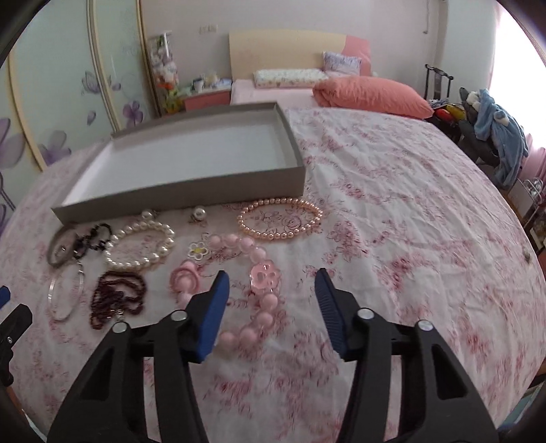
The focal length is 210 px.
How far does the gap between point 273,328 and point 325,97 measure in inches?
55.80

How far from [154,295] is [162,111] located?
2399 millimetres

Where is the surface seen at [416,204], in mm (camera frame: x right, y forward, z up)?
(160, 194, 19)

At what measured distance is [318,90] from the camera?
1.263 meters

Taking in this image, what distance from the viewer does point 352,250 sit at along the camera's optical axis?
15.8 cm

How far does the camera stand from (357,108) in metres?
0.973

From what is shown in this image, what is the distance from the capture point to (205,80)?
5.477 feet

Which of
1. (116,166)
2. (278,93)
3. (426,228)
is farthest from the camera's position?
(278,93)

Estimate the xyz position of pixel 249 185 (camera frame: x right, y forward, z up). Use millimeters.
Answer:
(-20, 183, 31)

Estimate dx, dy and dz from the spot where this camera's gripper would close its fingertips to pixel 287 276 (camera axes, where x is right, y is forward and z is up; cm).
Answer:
(1.0, 1.8, -0.3)

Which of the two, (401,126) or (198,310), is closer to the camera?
(198,310)

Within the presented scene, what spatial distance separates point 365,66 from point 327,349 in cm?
255.8

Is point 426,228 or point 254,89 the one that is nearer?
point 426,228

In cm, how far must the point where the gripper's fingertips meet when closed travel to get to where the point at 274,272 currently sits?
1.9

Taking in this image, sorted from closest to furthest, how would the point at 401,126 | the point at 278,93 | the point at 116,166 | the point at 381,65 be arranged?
1. the point at 116,166
2. the point at 401,126
3. the point at 278,93
4. the point at 381,65

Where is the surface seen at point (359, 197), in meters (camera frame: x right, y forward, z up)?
(0.088, 0.201, 0.024)

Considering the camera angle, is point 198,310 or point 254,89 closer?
point 198,310

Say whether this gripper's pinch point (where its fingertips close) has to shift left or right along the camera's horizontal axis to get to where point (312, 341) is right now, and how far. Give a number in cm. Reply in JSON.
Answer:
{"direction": "right", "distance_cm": 2.4}

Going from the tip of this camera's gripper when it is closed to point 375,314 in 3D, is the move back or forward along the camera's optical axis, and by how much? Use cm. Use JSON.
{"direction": "back", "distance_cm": 5.7}

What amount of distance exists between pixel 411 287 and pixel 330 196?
0.377ft

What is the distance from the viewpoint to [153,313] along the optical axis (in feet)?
0.414

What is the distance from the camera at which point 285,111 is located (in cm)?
36.4

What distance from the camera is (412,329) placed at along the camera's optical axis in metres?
0.065

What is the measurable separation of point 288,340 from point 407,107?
4.475ft

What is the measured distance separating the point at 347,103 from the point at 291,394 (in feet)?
3.941

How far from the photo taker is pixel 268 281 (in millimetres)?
143

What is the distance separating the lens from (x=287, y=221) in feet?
0.598
